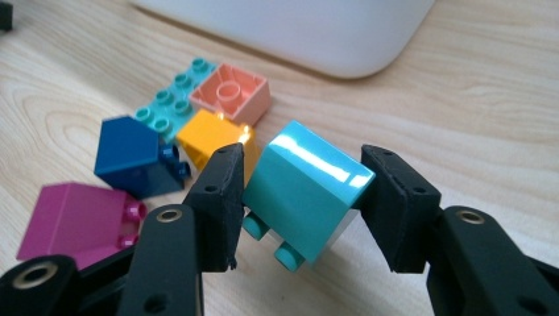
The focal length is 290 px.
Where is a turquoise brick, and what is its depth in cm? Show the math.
Position in the image: (310, 188)
Endpoints: (256, 168), (337, 224)
Apparent size = sqrt((337 - 256)^2 + (224 - 168)^2) = 98 px
Physical size ≈ 3.0 cm
Depth = focal length * physical size / apparent size = 290 * 3.0 / 98 = 8.9 cm
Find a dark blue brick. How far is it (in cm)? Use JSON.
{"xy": [135, 154], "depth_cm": 12.7}
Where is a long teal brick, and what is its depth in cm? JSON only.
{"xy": [173, 109], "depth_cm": 16.8}
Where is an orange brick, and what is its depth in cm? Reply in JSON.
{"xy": [208, 134], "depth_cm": 12.8}
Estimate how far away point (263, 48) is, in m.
0.18
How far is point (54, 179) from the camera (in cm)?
16.3
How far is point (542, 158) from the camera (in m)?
0.14
